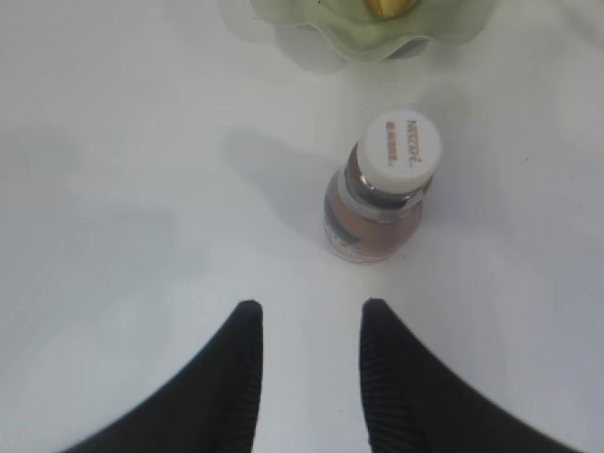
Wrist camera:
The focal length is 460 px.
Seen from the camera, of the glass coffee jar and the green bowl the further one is the green bowl.
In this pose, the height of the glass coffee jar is 16.5cm.
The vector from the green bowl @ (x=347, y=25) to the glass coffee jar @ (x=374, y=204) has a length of 22.2cm.
